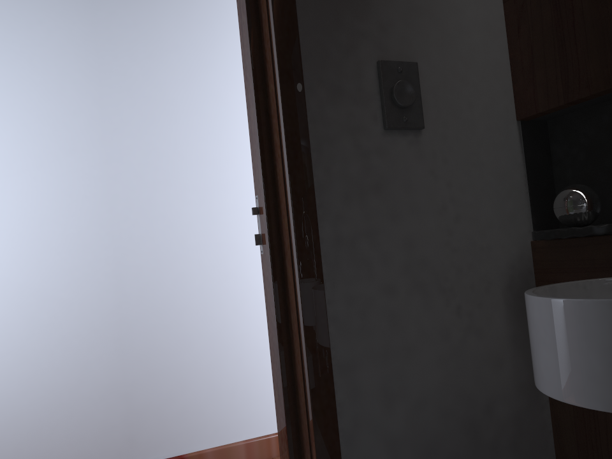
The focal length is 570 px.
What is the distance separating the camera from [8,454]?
7.68ft

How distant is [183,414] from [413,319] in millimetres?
1683

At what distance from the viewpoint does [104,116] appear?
8.53 ft

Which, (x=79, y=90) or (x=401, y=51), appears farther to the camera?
(x=79, y=90)

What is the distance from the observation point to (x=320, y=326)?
1.22 meters

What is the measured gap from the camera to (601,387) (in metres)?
0.83

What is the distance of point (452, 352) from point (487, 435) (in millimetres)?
225

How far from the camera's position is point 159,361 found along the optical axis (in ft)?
8.56

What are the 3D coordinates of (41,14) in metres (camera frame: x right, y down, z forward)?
(-1.18, -0.96, 2.53)

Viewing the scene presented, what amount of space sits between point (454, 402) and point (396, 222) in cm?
45

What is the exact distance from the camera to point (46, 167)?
2.48 m

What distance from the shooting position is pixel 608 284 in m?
1.15

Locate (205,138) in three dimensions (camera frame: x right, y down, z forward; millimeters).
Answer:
(-493, -449, 2780)

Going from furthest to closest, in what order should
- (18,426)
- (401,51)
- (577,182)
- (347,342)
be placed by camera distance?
(18,426), (577,182), (401,51), (347,342)

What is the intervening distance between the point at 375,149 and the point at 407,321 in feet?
1.33

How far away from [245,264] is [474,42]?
66.0 inches

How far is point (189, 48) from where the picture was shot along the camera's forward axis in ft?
9.14

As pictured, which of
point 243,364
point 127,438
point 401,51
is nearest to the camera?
point 401,51

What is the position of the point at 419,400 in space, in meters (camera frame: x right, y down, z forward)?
(0.26, 0.39, 1.30)

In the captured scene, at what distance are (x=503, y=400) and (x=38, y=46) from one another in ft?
7.74

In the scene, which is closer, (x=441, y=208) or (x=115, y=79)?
(x=441, y=208)

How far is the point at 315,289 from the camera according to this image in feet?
4.00

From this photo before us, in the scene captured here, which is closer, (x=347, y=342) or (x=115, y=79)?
(x=347, y=342)
